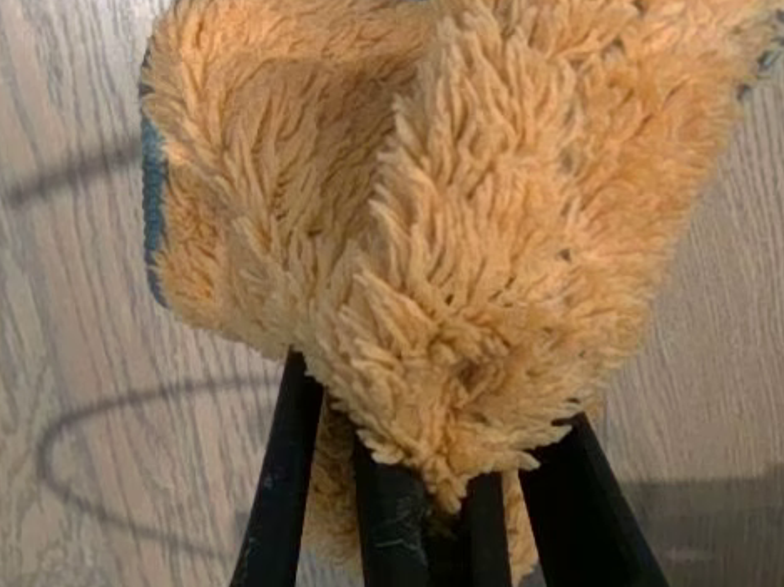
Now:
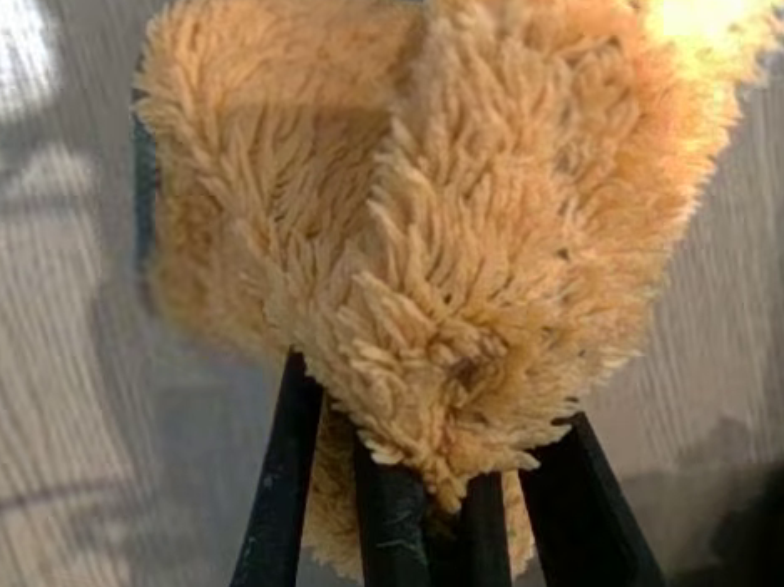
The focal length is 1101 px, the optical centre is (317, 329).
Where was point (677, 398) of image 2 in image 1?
out of view
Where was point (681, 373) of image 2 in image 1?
out of view
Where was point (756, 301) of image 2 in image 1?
out of view
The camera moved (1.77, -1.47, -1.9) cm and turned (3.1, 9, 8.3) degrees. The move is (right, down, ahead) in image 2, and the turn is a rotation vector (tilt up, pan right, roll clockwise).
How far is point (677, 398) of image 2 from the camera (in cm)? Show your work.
Match in image 1: out of view, so can't triangulate
Depth ≈ 59.7 cm
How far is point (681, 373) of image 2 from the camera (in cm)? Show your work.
Match in image 1: out of view, so can't triangulate
Depth ≈ 59.2 cm
